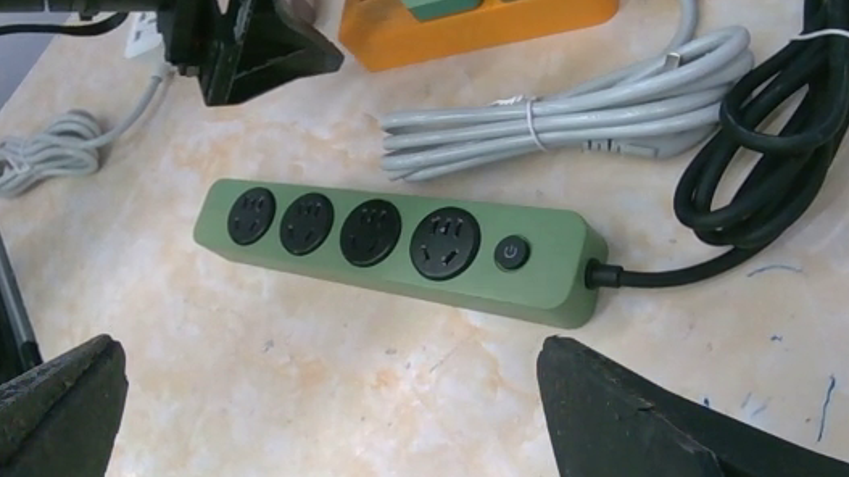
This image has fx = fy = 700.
**Is the target, the orange power strip seen at (390, 39), left or right of where the fingers are?**
right

**How much space is there between your fingertips and the green power strip seen at (484, 257) in cm? Number only.**
17.8

**How far is the orange power strip seen at (390, 39) beyond where the jaws currently end, along the gripper axis in cm? Number only.**
27.3

